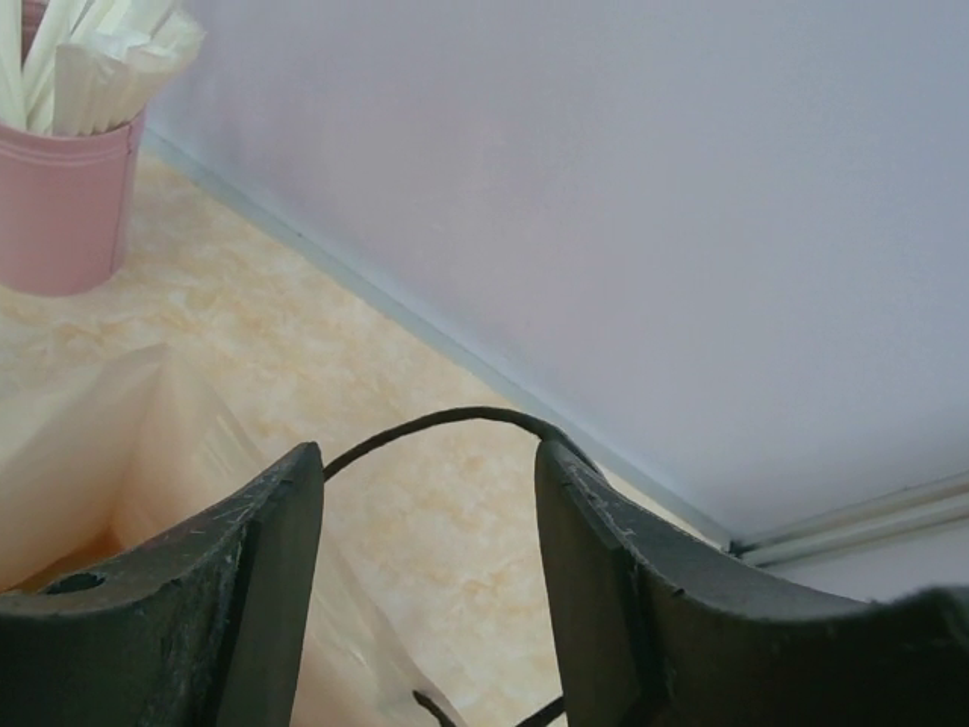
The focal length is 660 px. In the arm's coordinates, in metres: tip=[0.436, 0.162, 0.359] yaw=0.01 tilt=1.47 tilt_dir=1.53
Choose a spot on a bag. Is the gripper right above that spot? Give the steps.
Bag: pixel (34, 485)
Spot straight below the gripper: (177, 672)
Offset right in the picture: about -0.085 m
Offset up in the picture: about 0.021 m
Picture right, in the arm's axes = (cos(yaw), sin(yaw)) = (cos(0.01), sin(0.01)) = (1.000, 0.010)
Picture up, in the arm's axes = (-sin(yaw), cos(yaw)) = (-0.010, 1.000)
Move = offset right * picture right + offset up * picture up = -0.085 * (1.000, 0.010) + 0.021 * (-0.010, 1.000) = (-0.085, 0.020) m
Goal = tip + move = (0.436, 0.162) + (-0.085, 0.020) = (0.351, 0.182) m
Length of the move = sqrt((-0.085)^2 + 0.020^2) = 0.087 m
Lined up (within 0.02 m)? 0.087 >= 0.02, so no
